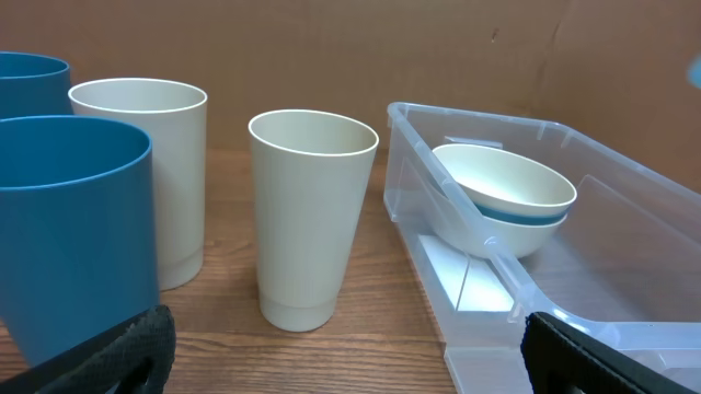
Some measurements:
The lateral shift required before the jaws line up with the bowl located at <521, 184> is 0.23 m right.
Ignoring sideways offset, the bowl located at <521, 184> is ahead of the fingertips along the tool axis by 0.36 m.
